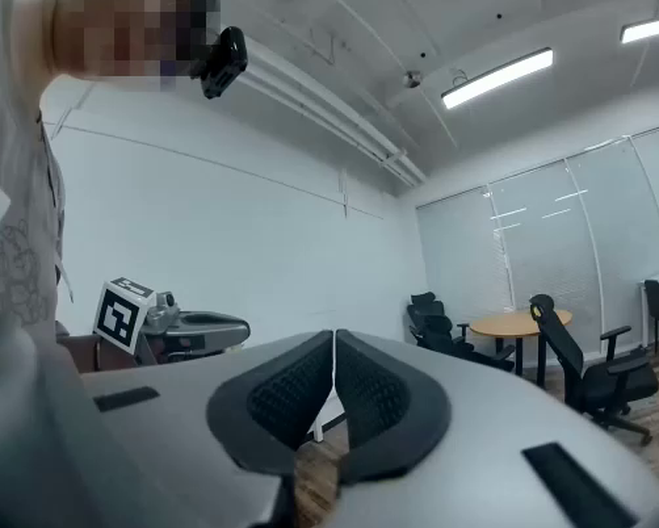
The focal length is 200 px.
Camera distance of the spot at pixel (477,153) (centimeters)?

About 206 centimetres.

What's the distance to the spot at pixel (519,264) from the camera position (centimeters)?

About 181 centimetres.

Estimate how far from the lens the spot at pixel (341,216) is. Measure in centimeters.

About 204 centimetres.

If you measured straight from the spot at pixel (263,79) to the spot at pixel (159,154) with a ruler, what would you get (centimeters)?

About 95 centimetres.

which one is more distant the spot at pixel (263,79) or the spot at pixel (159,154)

The spot at pixel (263,79).

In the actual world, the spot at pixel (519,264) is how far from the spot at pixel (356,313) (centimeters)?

About 202 centimetres.

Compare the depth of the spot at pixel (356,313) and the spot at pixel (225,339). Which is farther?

The spot at pixel (356,313).

